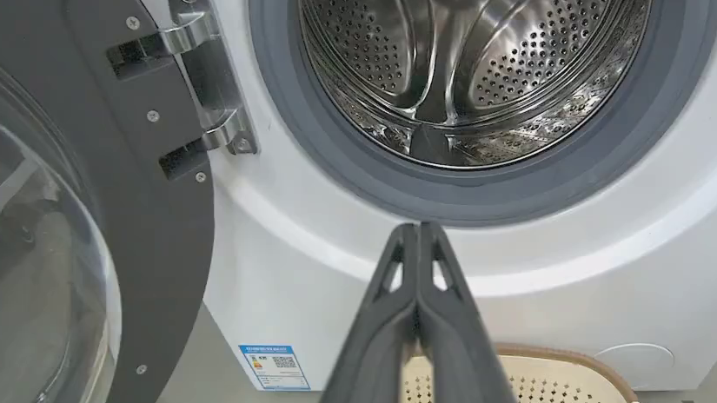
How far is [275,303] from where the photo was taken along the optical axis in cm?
49.2

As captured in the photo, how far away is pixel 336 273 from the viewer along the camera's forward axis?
446 mm

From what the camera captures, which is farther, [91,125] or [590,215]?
[590,215]

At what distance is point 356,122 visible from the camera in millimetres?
456

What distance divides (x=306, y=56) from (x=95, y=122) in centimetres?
16.1

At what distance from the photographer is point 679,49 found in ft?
0.898

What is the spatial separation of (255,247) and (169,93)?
0.589 ft

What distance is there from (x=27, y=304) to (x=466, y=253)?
34.4cm

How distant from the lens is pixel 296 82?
0.348 m

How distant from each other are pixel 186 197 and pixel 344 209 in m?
0.140

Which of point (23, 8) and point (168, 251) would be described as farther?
point (168, 251)

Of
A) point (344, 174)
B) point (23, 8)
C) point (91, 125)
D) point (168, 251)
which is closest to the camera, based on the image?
point (23, 8)

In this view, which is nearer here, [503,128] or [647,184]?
[647,184]

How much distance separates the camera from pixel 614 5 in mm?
322

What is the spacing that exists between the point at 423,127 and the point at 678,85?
24.9 cm

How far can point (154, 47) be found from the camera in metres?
0.302

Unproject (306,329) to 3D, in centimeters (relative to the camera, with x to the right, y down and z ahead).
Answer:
(-6.2, 15.2, 51.4)

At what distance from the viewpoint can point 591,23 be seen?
1.132 ft

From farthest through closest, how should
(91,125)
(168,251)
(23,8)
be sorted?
1. (168,251)
2. (91,125)
3. (23,8)

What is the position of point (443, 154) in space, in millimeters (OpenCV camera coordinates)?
(95, -54, 477)

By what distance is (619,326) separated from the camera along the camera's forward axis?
1.409 ft

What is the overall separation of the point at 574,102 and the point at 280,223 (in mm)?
310

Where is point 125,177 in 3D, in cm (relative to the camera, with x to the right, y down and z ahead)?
(-15.0, -1.5, 30.0)
